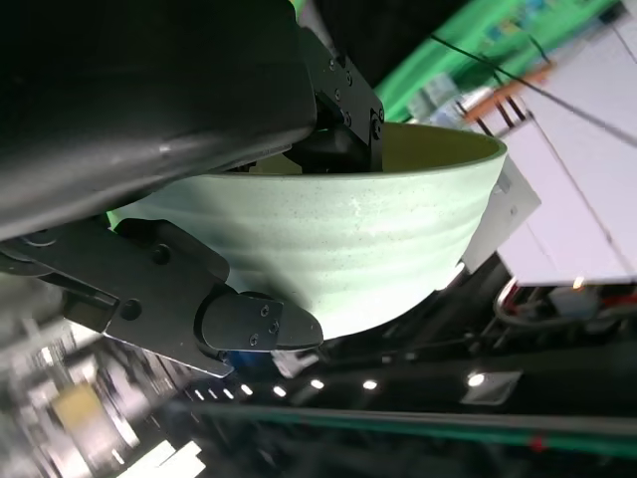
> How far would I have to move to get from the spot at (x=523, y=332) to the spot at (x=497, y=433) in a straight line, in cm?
136.2cm
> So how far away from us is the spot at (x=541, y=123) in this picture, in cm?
174.5cm
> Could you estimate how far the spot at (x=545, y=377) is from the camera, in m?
3.460m
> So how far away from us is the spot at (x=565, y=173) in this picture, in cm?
175.6cm
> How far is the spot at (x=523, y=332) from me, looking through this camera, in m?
4.161m
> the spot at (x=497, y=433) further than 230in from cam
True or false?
false
